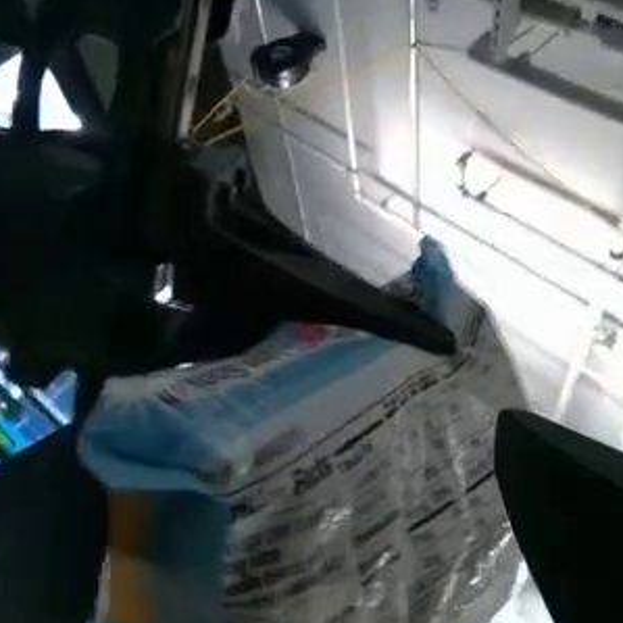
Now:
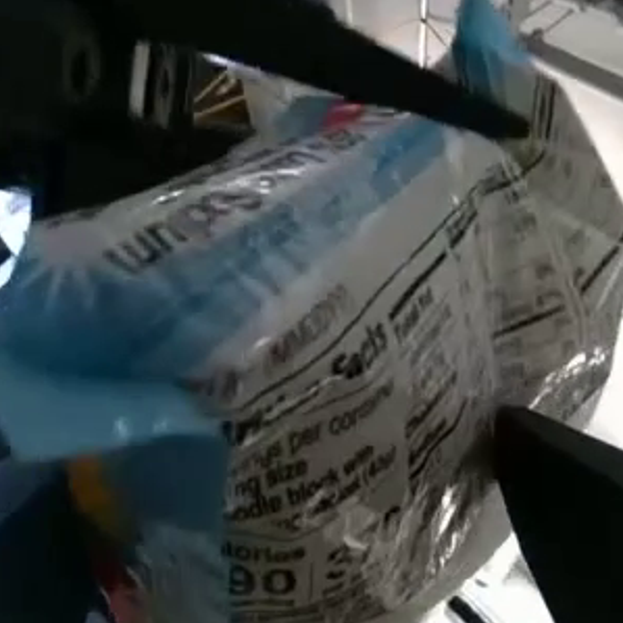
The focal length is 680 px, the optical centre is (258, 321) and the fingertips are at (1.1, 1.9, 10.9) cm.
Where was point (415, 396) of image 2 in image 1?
[357, 516]
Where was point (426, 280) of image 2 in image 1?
[366, 435]
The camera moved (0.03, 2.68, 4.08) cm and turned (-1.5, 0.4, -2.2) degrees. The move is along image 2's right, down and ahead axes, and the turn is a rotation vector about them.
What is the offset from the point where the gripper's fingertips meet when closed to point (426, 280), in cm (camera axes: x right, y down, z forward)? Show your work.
Match in image 1: (366, 435)
Lens distortion: small
With the camera's turn undone = (366, 435) rotated by (1.5, -0.4, 2.2) degrees = (357, 421)
Disparity in y = 421 - 280 = 141 px
Pixels from centre = 421 - 321 = 100 px
Depth = (focal length × move down - pixels from centre × move ahead) / disparity = (680 × 2.68 - 100 × 4.08) / 141 = (1822.4 - 408) / 141 = 1414.4 / 141 = 10.0 cm
Right of the camera = (x - centre x) × depth / focal length = (426 - 258) × 10.0 / 680 = 2.5 cm
Down from the camera = (y - centre y) × depth / focal length = (280 - 321) × 10.0 / 680 = -0.6 cm
Offset = (right, down, depth) - fingertips = (2.5, -0.6, 10.0) - (1.1, 1.9, 10.9) = (1.4, -2.5, -0.9) cm
Would closing now pinch that exact spot? no
